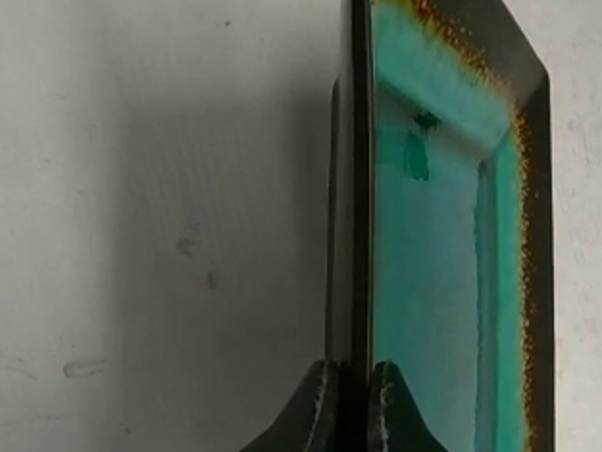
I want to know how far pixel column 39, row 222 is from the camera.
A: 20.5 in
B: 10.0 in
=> B: 10.0 in
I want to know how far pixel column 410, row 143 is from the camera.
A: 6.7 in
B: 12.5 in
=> A: 6.7 in
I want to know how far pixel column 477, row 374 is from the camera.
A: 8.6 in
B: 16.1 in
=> A: 8.6 in
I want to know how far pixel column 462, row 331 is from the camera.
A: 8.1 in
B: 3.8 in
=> A: 8.1 in
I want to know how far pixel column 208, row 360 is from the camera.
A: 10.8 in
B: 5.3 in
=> A: 10.8 in
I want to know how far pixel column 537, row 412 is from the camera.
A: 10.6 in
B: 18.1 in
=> A: 10.6 in
